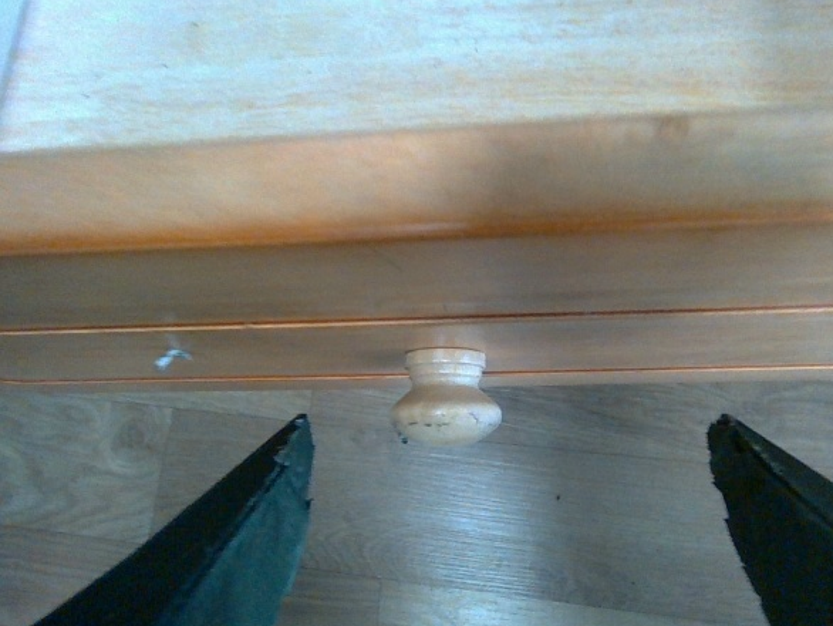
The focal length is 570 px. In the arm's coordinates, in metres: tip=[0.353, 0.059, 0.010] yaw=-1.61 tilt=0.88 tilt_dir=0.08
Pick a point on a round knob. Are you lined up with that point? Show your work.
Round knob: at (444, 399)
Going straight down, the gripper lands at: (505, 441)
Gap right in the picture ~ -0.012 m
Gap up in the picture ~ 0.008 m
Picture right, in the arm's axes = (cos(yaw), sin(yaw)) = (cos(-1.61), sin(-1.61)) = (-0.039, -0.999)
Picture up, in the arm's axes = (-sin(yaw), cos(yaw)) = (0.999, -0.039)
Move = gap right * picture right + gap up * picture up = -0.012 * (-0.039, -0.999) + 0.008 * (0.999, -0.039) = (0.008, 0.012) m
New position = tip + move = (0.353, 0.059) + (0.008, 0.012) = (0.361, 0.071) m
Length of the move = sqrt(0.008**2 + 0.012**2) = 0.014 m
Lined up (within 0.02 m)? 0.014 < 0.02, so yes
